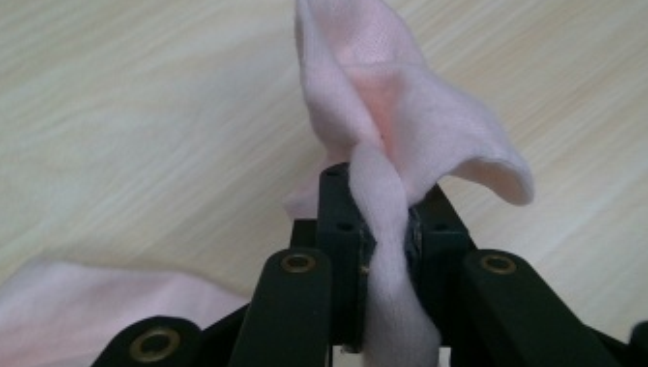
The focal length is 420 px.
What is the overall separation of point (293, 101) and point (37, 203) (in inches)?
4.03

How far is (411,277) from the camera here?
0.08 m

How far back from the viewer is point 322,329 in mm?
57

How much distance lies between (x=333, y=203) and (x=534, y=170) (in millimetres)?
119

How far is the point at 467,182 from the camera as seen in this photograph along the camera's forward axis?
0.549 ft

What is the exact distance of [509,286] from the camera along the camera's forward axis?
0.215 ft

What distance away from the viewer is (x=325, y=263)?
0.234 feet

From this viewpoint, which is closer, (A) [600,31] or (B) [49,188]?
(B) [49,188]

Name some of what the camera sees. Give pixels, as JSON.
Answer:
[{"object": "pink cloth", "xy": [382, 120]}]

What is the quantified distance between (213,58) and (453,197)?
0.11 m

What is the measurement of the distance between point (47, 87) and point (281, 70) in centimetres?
9.1

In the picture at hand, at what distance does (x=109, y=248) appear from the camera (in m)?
0.16

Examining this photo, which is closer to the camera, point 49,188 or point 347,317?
point 347,317

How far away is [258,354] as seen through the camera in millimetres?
53

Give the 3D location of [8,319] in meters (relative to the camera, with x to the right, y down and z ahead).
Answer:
(-0.105, 0.045, 0.143)

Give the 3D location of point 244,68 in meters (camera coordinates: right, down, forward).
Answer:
(-0.032, -0.047, 0.171)

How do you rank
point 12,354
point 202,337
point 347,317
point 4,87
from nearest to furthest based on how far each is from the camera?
point 202,337 < point 347,317 < point 12,354 < point 4,87

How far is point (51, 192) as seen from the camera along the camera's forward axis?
158mm
